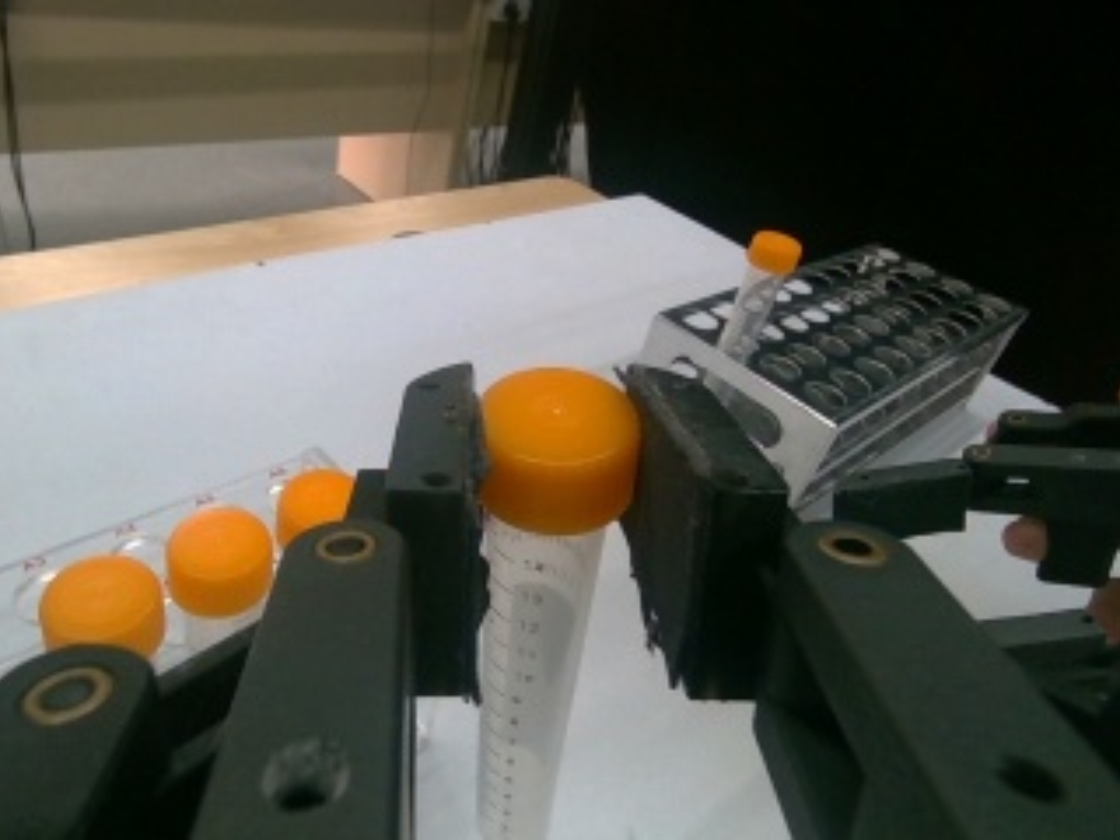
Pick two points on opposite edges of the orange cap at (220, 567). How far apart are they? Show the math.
Real size ≈ 2.2 cm
Endpoints: (220, 509), (220, 614)
Size in the image = 614 - 509 = 105 px
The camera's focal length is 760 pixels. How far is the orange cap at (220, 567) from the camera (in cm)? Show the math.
Depth = focal length × real size / size in the image = 760 × 2.2 / 105 = 15.9 cm
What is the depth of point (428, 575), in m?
0.079
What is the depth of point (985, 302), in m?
0.454
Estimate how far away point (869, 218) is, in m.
1.146
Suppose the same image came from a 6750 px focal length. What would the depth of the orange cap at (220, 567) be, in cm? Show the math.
Depth = focal length × real size / size in the image = 6750 × 2.2 / 105 = 141.4 cm
